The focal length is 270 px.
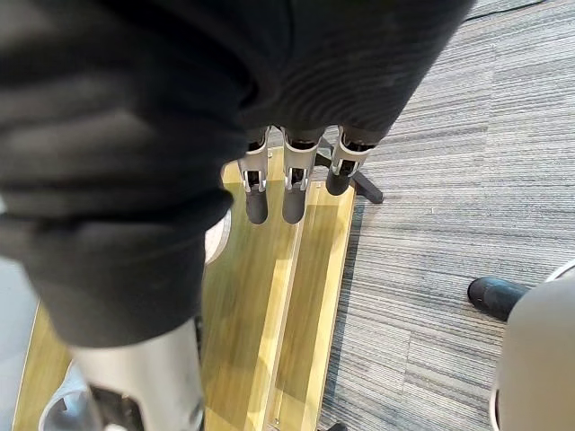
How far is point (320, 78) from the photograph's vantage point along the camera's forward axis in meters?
0.06

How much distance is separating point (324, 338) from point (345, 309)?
103 mm

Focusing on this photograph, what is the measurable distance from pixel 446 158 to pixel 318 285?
14.13 inches

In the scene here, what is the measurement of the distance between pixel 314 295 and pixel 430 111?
45.7cm

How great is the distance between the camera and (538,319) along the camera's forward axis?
16.7 centimetres

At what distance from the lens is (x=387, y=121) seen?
3.27 inches

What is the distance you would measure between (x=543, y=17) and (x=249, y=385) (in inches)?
32.26

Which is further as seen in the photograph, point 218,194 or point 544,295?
point 544,295

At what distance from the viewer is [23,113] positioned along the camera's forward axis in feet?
0.11

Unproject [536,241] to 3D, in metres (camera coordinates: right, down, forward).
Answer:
(0.416, 0.028, 0.433)

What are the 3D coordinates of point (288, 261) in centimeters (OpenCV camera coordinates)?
(1.5, 5.7, 41.8)

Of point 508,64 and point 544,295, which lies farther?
point 508,64

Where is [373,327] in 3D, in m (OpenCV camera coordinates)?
(0.197, 0.214, 0.566)

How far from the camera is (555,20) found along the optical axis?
45.9 centimetres

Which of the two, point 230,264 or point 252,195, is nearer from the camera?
point 252,195

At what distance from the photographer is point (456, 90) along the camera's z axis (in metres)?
0.55

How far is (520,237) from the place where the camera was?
44.8 cm

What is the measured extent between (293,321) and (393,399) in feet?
0.78

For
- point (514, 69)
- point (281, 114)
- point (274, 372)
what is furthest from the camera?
point (514, 69)

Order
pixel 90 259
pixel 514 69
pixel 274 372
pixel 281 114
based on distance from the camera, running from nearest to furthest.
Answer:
pixel 90 259, pixel 281 114, pixel 274 372, pixel 514 69

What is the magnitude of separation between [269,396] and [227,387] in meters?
0.07

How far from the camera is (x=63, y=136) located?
36mm

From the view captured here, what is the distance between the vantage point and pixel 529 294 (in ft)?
0.62
